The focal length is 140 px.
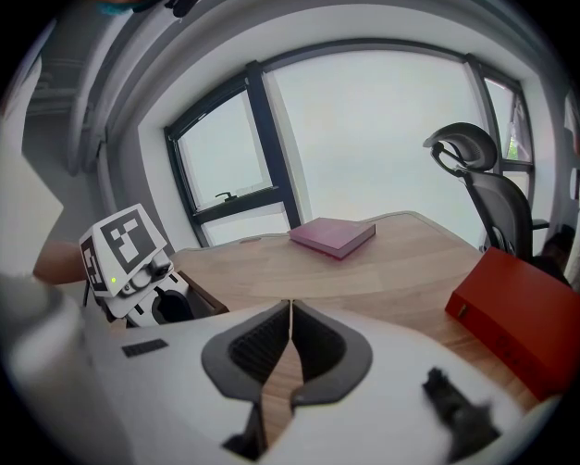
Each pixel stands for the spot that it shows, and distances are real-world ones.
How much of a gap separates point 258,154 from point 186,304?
93.8 cm

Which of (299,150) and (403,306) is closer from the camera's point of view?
(403,306)

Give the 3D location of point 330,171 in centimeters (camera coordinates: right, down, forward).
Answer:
(25.3, -37.7, 80.9)

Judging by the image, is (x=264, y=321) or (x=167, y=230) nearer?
(x=264, y=321)

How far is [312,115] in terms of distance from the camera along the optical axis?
697 millimetres

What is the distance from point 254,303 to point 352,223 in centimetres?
34.8

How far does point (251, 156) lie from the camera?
0.873m

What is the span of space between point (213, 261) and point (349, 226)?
509mm

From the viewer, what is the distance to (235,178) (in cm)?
96.4

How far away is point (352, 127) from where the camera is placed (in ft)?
2.202

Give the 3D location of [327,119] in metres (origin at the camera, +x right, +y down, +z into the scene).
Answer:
(0.221, -0.682, 0.687)

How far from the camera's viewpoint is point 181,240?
3.252 ft

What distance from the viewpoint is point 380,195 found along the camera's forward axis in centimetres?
78.5

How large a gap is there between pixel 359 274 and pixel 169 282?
1.030 feet

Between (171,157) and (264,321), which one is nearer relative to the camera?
(264,321)

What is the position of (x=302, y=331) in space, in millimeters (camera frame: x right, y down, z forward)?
(9, 69, 86)

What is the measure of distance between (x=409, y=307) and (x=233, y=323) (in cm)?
22.3

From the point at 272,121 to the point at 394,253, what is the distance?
86.2 centimetres

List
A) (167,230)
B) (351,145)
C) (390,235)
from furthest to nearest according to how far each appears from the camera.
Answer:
(167,230) → (351,145) → (390,235)

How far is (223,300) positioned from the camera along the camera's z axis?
0.912ft

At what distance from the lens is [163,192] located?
864 millimetres

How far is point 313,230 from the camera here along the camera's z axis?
447mm

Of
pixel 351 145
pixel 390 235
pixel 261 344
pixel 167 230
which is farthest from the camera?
pixel 167 230
